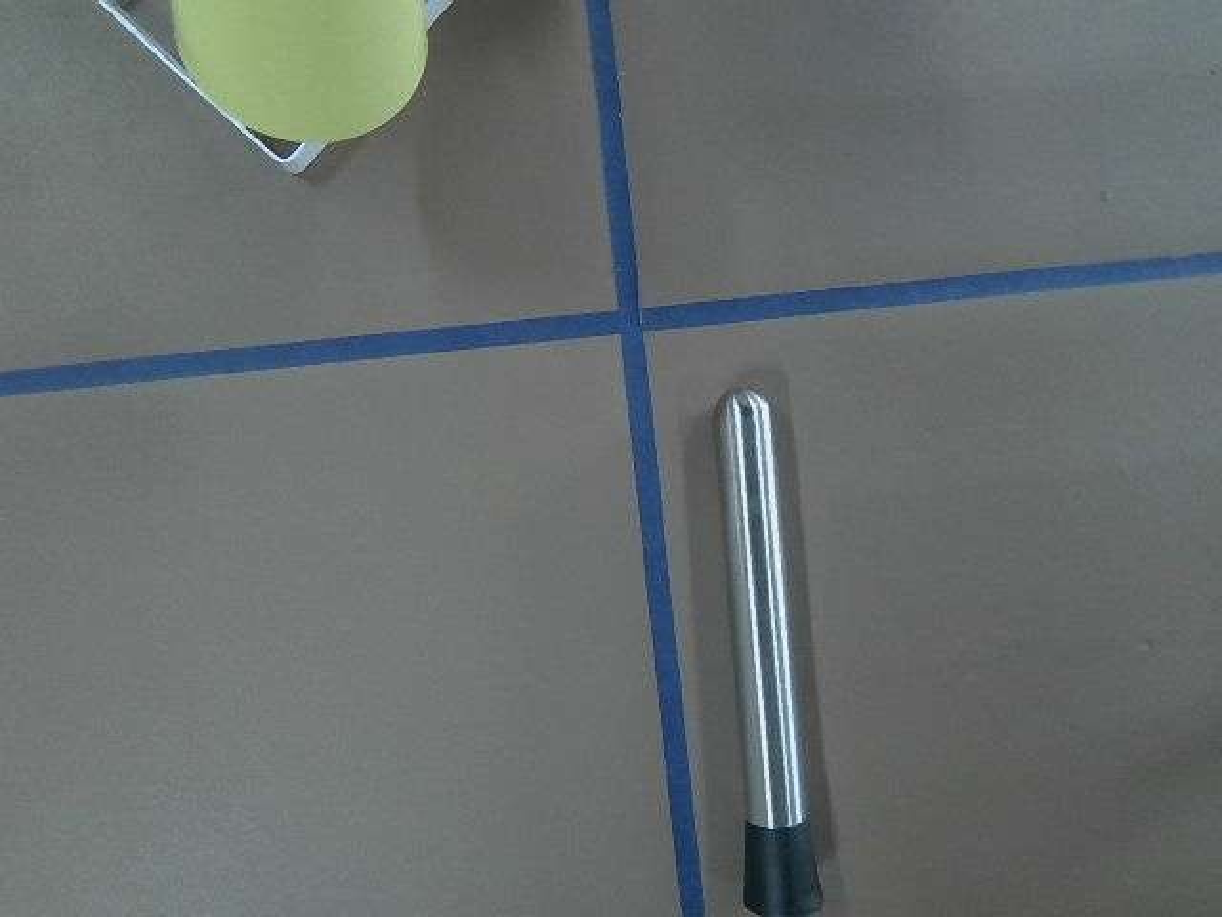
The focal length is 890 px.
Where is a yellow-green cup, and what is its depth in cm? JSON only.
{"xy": [298, 67], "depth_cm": 26.4}
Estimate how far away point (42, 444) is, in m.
0.357
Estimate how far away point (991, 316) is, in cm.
37.5
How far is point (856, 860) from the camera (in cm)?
37.8
